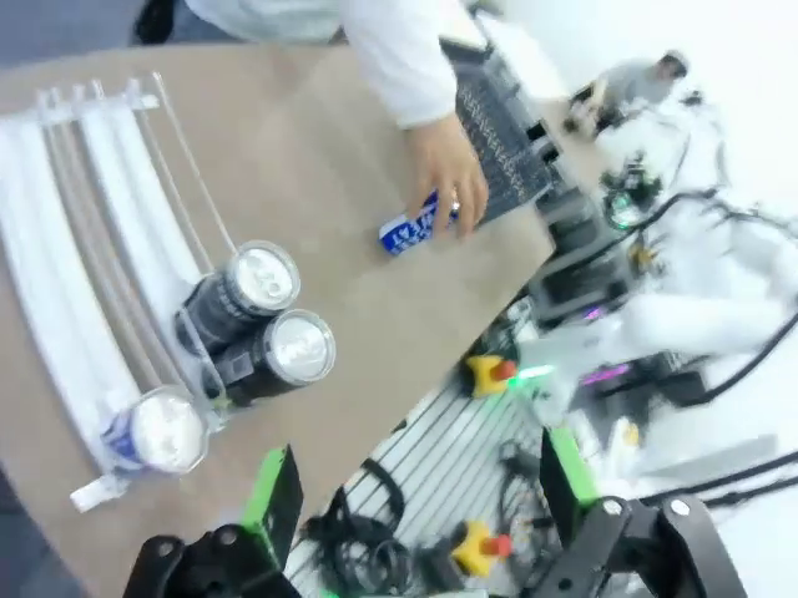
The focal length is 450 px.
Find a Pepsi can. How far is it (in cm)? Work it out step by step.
Position in the image: (289, 354)
Endpoints: (264, 326), (290, 390)
Size in the image = √((290 - 264)² + (390 - 326)²) = 69 px
Physical size ≈ 4.9 cm
Depth = focal length · physical size / size in the image = 450 · 4.9 / 69 = 32.0 cm
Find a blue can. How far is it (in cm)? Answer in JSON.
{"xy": [400, 233], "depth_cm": 63.7}
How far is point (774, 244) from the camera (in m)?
0.66
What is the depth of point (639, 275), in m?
2.71
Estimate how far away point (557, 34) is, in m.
3.12
